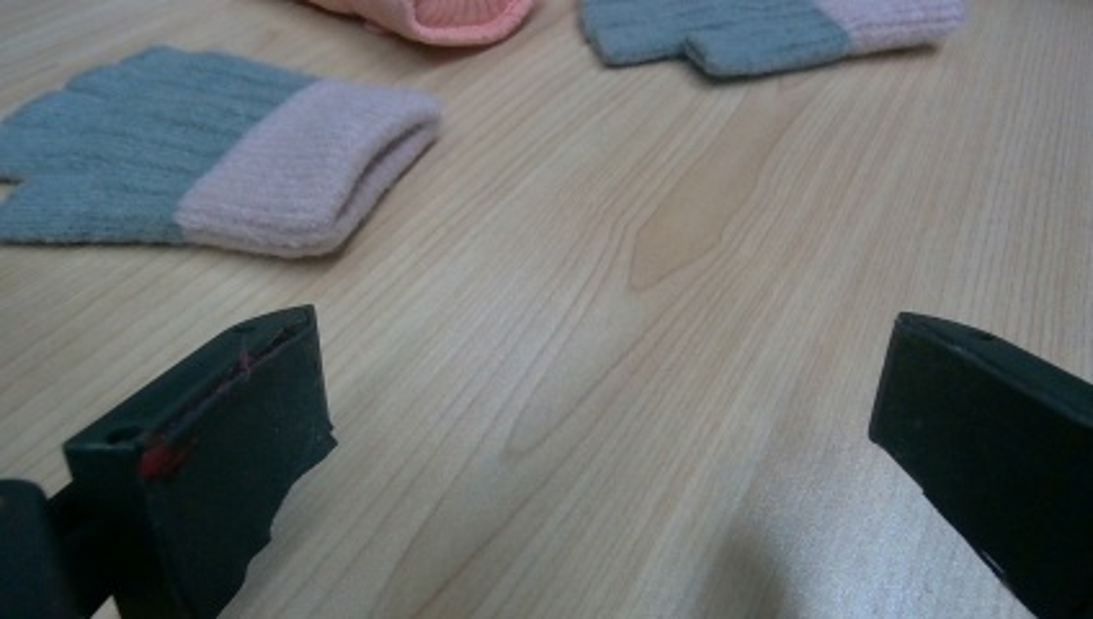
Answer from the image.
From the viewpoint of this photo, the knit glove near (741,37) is 9.1in away.
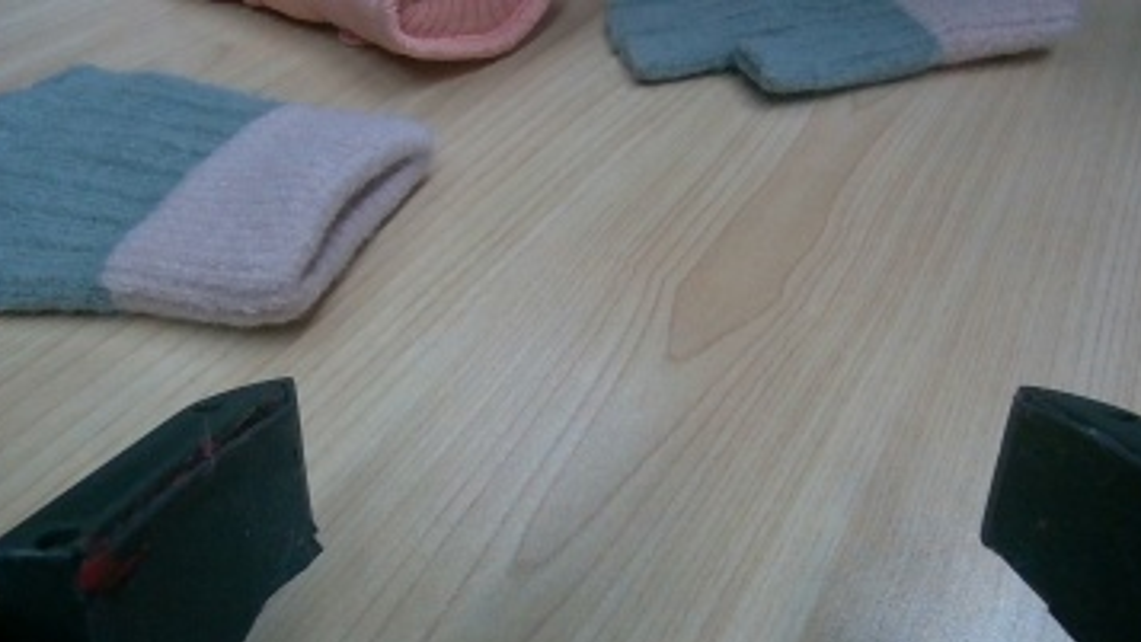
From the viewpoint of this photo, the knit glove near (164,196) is 7.2in away.
